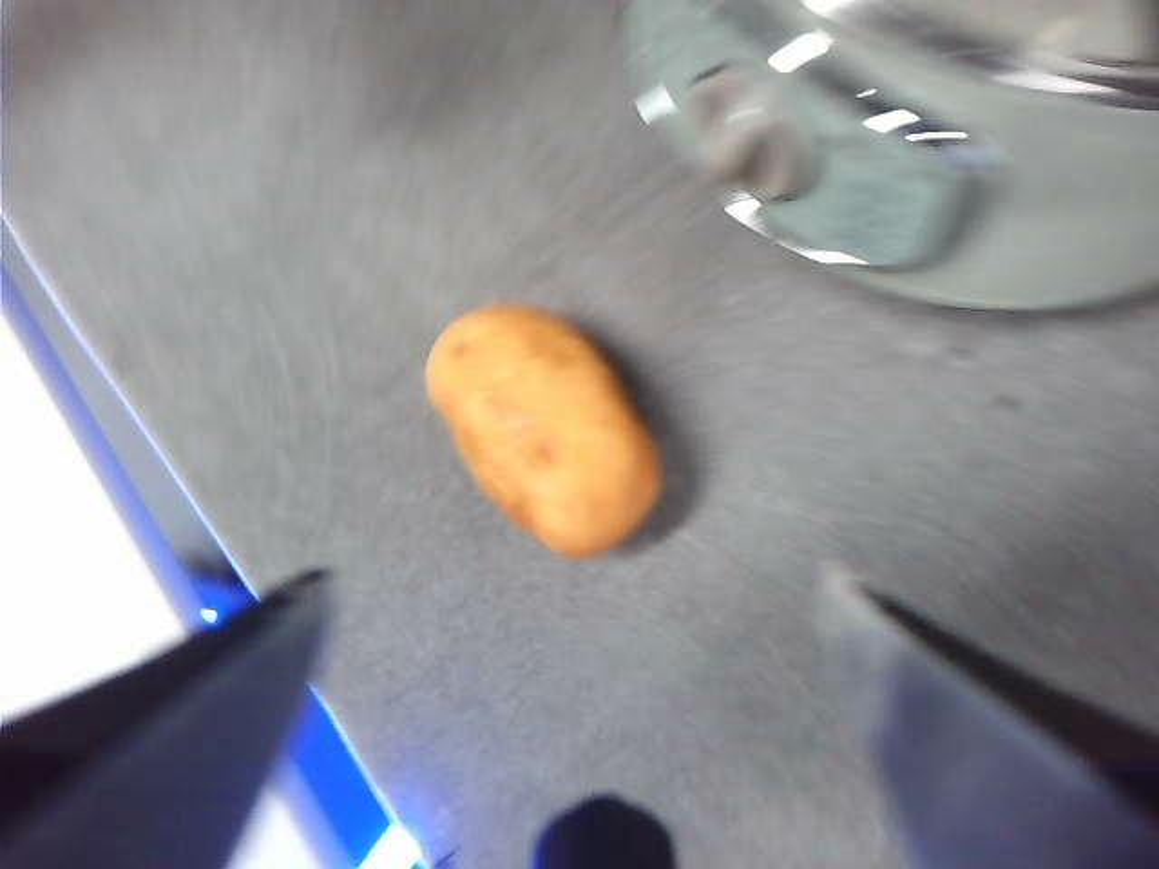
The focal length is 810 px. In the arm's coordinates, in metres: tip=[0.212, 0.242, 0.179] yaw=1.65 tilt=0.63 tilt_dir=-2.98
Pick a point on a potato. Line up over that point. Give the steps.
Potato: pixel (549, 433)
Spot straight below the gripper: (619, 640)
Gap right in the picture ≈ -0.023 m
Gap up in the picture ≈ 0.064 m
Picture right, in the arm's axes = (cos(yaw), sin(yaw)) = (cos(1.65), sin(1.65)) = (-0.079, 0.997)
Picture up, in the arm's axes = (-sin(yaw), cos(yaw)) = (-0.997, -0.079)
Move = gap right * picture right + gap up * picture up = -0.023 * (-0.079, 0.997) + 0.064 * (-0.997, -0.079) = (-0.062, -0.028) m
New position = tip + move = (0.212, 0.242) + (-0.062, -0.028) = (0.150, 0.214) m
Length of the move = sqrt((-0.062)^2 + (-0.028)^2) = 0.068 m
Already lined up (within 0.02 m)? 0.068 >= 0.02, so no
